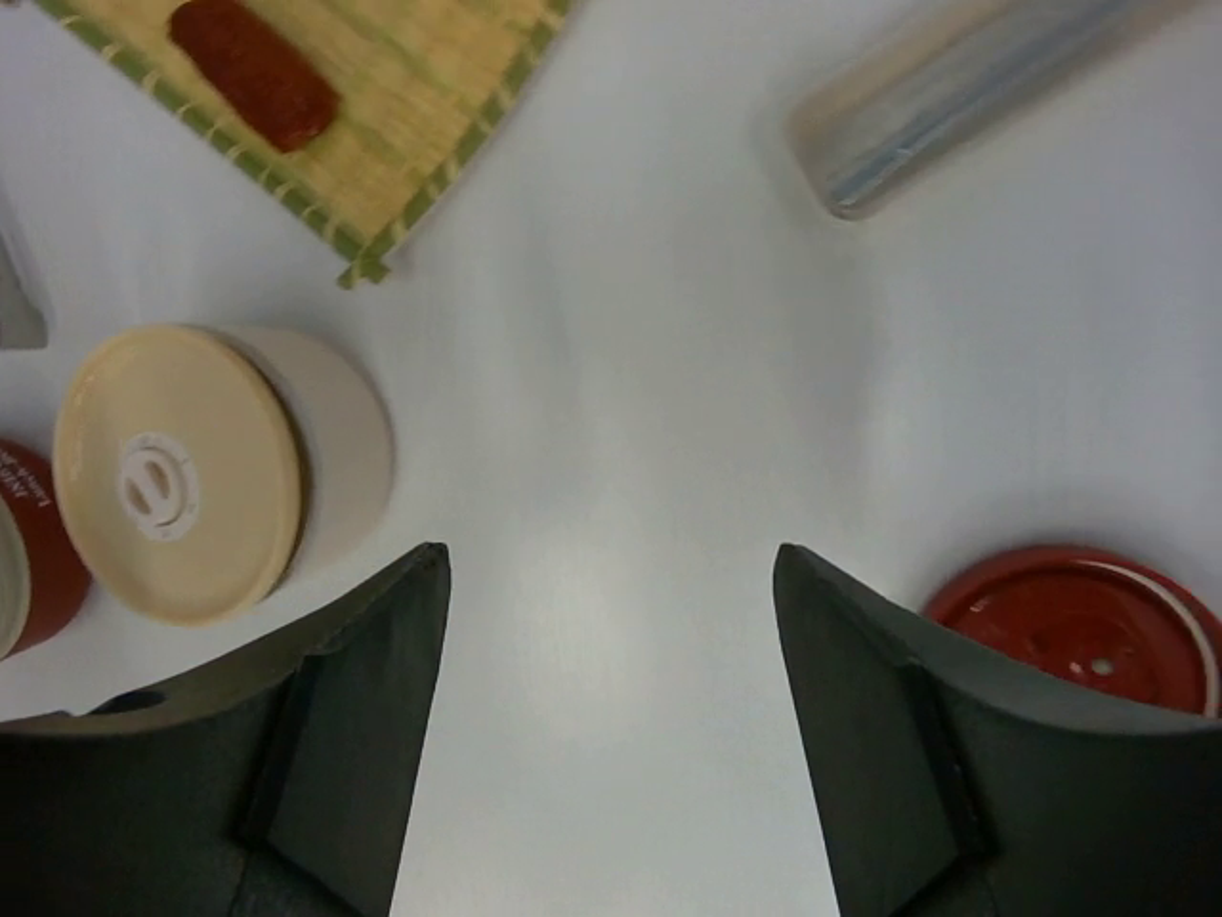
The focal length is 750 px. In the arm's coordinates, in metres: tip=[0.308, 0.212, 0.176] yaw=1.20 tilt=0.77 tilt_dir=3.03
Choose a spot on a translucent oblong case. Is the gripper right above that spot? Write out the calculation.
Translucent oblong case: at (955, 85)
Where the gripper would land: (712, 462)
Offset right in the picture: about 0.085 m
Offset up in the picture: about 0.135 m
Picture right, in the arm's axes = (cos(yaw), sin(yaw)) = (cos(1.20), sin(1.20)) = (0.362, 0.932)
Picture up, in the arm's axes = (-sin(yaw), cos(yaw)) = (-0.932, 0.362)
Move = offset right * picture right + offset up * picture up = 0.085 * (0.362, 0.932) + 0.135 * (-0.932, 0.362) = (-0.095, 0.128) m
Goal = tip + move = (0.308, 0.212) + (-0.095, 0.128) = (0.213, 0.340) m
Length of the move = sqrt((-0.095)^2 + 0.128^2) = 0.159 m
Lined up (within 0.02 m)? 0.159 >= 0.02, so no
